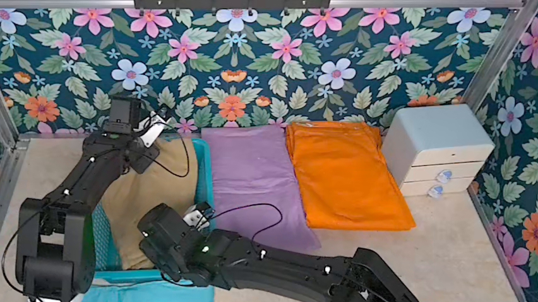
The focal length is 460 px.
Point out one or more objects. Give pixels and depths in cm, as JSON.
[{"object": "black hook rail", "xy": [214, 2], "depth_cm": 94.0}]
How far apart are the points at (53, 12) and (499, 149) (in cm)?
105.3
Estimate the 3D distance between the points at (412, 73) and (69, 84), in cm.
84.0
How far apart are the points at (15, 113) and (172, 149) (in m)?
0.470
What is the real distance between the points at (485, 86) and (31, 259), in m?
1.074
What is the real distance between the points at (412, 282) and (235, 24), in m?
0.669
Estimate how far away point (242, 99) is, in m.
1.186
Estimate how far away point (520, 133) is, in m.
1.008
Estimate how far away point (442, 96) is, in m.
1.173
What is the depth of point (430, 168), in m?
1.026
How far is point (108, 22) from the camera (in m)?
1.015
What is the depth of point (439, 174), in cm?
104.2
